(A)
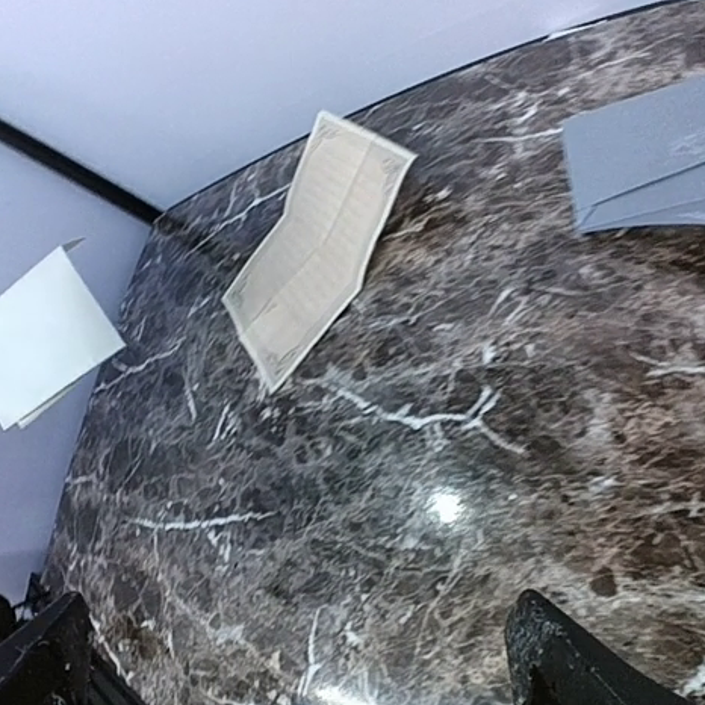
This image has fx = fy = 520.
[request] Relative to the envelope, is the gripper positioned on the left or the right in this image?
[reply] left
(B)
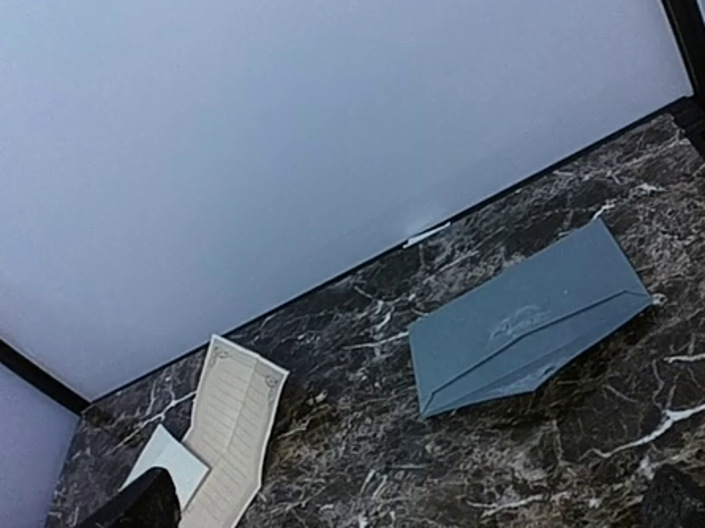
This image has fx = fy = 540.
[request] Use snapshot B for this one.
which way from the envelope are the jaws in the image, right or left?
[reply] left
